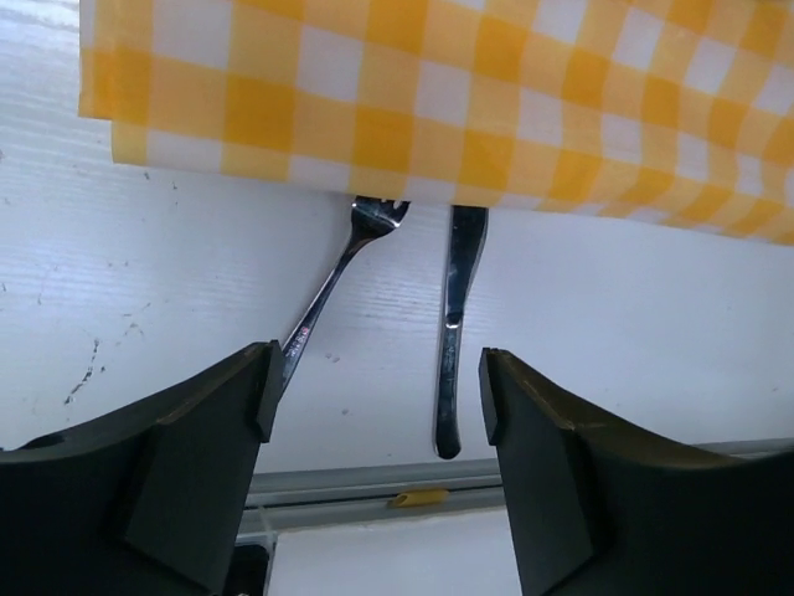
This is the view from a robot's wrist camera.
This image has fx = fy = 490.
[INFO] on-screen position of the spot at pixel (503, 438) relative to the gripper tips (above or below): below
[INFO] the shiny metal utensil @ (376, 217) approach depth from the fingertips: 10.3 centimeters
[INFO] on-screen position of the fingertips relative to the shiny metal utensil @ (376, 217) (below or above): below
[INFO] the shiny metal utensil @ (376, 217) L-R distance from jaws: left 0.5 centimeters
